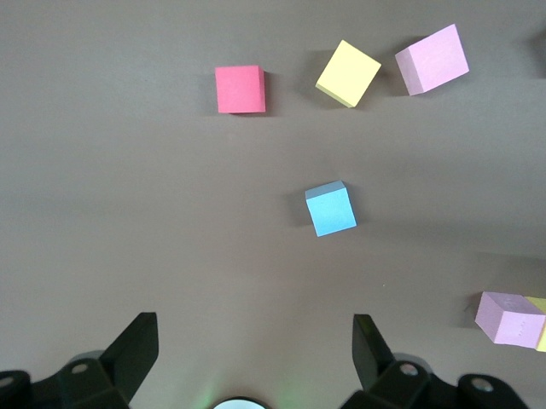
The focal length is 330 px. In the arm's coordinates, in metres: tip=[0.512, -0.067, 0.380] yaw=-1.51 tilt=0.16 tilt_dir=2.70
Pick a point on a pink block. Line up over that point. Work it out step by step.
Pink block: at (435, 60)
Spot straight below the gripper: (287, 192)
Error right in the image ≈ 0.194 m
Error up in the image ≈ 0.183 m
Image right, in the arm's axes = (cos(yaw), sin(yaw)) = (cos(-1.51), sin(-1.51)) = (0.061, -0.998)
Image up, in the arm's axes = (-sin(yaw), cos(yaw)) = (0.998, 0.061)
Move = error right * image right + error up * image up = 0.194 * (0.061, -0.998) + 0.183 * (0.998, 0.061) = (0.194, -0.182) m
Target = tip + move = (0.512, -0.067) + (0.194, -0.182) = (0.706, -0.249) m
Distance to move = sqrt(0.194^2 + (-0.182)^2) = 0.266 m
Lined up before moving (within 0.02 m)? 0.266 >= 0.02, so no
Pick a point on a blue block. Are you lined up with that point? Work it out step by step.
Blue block: at (328, 204)
Spot straight below the gripper: (287, 192)
Error right in the image ≈ 0.062 m
Error up in the image ≈ -0.007 m
Image right, in the arm's axes = (cos(yaw), sin(yaw)) = (cos(-1.51), sin(-1.51)) = (0.061, -0.998)
Image up, in the arm's axes = (-sin(yaw), cos(yaw)) = (0.998, 0.061)
Move = error right * image right + error up * image up = 0.062 * (0.061, -0.998) + (-0.007) * (0.998, 0.061) = (-0.003, -0.062) m
Target = tip + move = (0.512, -0.067) + (-0.003, -0.062) = (0.509, -0.129) m
Distance to move = sqrt((-0.003)^2 + (-0.062)^2) = 0.062 m
Lined up (within 0.02 m)? 0.062 >= 0.02, so no
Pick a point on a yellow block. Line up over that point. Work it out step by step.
Yellow block: at (350, 72)
Spot straight below the gripper: (287, 192)
Error right in the image ≈ 0.086 m
Error up in the image ≈ 0.171 m
Image right, in the arm's axes = (cos(yaw), sin(yaw)) = (cos(-1.51), sin(-1.51)) = (0.061, -0.998)
Image up, in the arm's axes = (-sin(yaw), cos(yaw)) = (0.998, 0.061)
Move = error right * image right + error up * image up = 0.086 * (0.061, -0.998) + 0.171 * (0.998, 0.061) = (0.176, -0.075) m
Target = tip + move = (0.512, -0.067) + (0.176, -0.075) = (0.688, -0.142) m
Distance to move = sqrt(0.176^2 + (-0.075)^2) = 0.191 m
Lined up before moving (within 0.02 m)? 0.191 >= 0.02, so no
